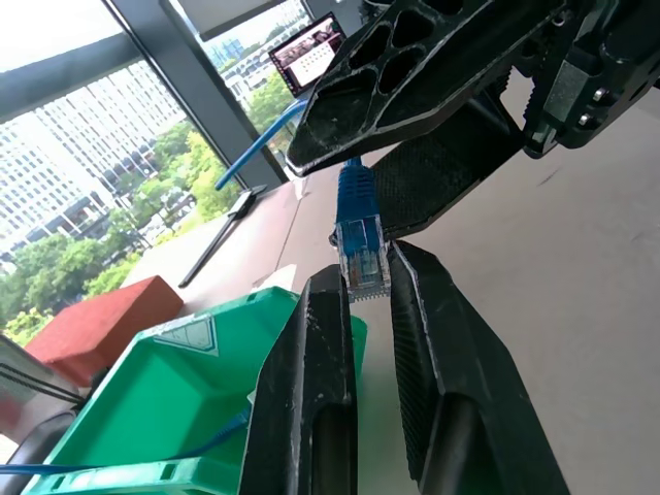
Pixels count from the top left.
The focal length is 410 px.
Estimate the camera's range to the spot at pixel (290, 192). (in cm) No need to be exact. 66 cm
Is the spot at pixel (595, 92) farther from the camera than the spot at pixel (409, 176), or is it the other way around? the spot at pixel (409, 176)
does the spot at pixel (323, 122) sit closer to the lens than the spot at pixel (121, 447) does
(yes/no) yes
Say the depth of the spot at pixel (597, 44). (in cm) No need to be exact. 9 cm
